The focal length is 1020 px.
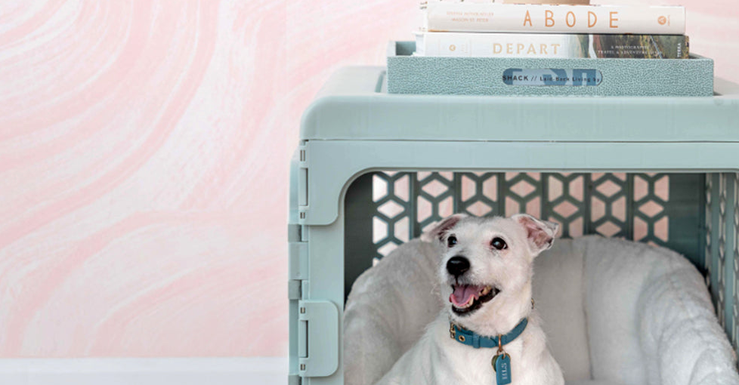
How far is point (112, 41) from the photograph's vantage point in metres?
1.79

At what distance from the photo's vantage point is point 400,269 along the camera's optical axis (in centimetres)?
154

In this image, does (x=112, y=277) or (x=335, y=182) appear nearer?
(x=335, y=182)

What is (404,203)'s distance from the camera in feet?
5.37

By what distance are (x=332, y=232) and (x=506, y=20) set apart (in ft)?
0.97

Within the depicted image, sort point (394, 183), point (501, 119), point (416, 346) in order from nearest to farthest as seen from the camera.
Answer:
point (501, 119) < point (416, 346) < point (394, 183)

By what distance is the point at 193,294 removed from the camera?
186 cm

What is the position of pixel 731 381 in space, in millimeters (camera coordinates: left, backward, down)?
(-425, -1162, 222)

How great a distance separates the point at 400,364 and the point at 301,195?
423 mm

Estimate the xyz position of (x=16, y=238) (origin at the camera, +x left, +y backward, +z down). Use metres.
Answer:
(0.62, -1.84, 0.08)

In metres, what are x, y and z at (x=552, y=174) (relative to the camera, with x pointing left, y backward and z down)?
(-0.31, -1.72, -0.03)

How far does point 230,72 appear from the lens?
1.80 metres

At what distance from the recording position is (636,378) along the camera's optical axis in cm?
149

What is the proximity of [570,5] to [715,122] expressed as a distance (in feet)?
0.72

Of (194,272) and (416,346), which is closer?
(416,346)

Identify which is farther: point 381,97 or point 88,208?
point 88,208

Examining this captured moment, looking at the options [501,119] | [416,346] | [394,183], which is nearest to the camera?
[501,119]

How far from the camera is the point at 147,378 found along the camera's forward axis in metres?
1.87

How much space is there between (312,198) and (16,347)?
107 centimetres

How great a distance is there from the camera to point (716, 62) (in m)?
1.77

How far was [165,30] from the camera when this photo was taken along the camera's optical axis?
1788 mm

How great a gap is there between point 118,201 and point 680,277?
0.98 m

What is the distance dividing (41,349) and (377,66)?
31.4 inches
